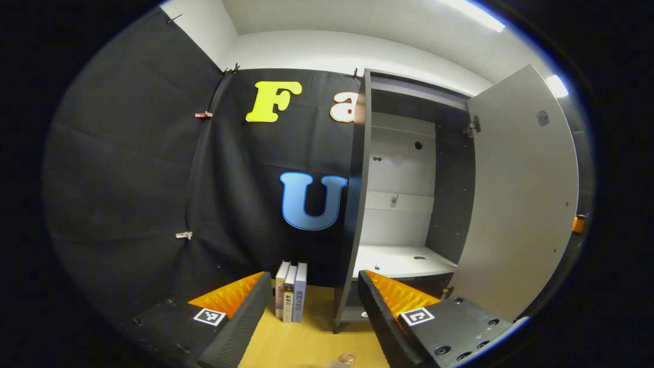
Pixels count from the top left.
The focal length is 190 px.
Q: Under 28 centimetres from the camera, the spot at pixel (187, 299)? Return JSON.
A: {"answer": false}
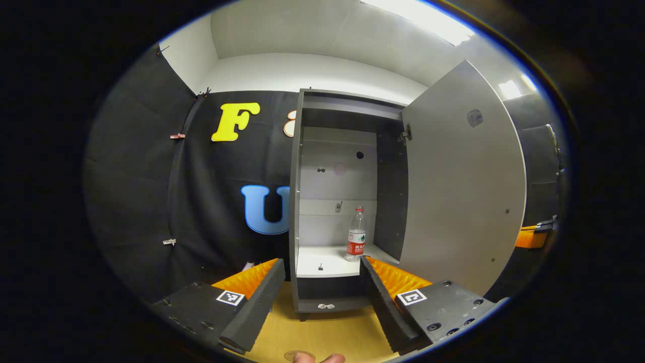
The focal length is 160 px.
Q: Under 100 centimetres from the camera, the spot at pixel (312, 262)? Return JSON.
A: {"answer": true}
